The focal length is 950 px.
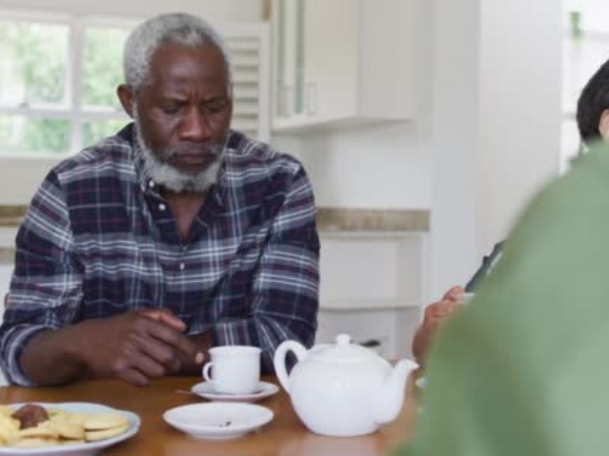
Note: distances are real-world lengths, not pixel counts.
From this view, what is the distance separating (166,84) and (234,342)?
55 centimetres

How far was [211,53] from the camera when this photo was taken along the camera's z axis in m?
1.86

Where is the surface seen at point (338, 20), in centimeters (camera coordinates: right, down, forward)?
(13, -80, 366)

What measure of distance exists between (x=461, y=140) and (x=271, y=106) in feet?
5.84

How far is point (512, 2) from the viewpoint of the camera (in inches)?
141

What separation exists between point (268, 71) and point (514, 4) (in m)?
1.65

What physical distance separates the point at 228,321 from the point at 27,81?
12.2 feet

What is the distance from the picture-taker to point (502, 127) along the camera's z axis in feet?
11.7

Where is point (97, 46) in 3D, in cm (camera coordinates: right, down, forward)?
(-113, -99, 521)

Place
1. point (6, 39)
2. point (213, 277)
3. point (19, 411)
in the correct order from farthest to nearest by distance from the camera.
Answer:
point (6, 39), point (213, 277), point (19, 411)

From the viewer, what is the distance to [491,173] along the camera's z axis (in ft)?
11.6

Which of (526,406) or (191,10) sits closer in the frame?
(526,406)

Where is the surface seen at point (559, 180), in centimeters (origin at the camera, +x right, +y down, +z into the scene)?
(8, -2, 31)

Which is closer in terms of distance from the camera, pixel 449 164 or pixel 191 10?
pixel 449 164

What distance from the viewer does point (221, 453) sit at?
1.09m

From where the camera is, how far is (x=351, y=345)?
1.20 m

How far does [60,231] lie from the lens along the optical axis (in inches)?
70.9

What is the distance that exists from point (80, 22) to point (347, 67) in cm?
215

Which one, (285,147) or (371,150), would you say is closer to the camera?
(371,150)

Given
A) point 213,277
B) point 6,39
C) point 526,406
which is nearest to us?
point 526,406

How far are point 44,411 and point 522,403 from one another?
3.06ft

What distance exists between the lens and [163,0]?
17.0 feet

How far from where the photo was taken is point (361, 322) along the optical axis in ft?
12.0
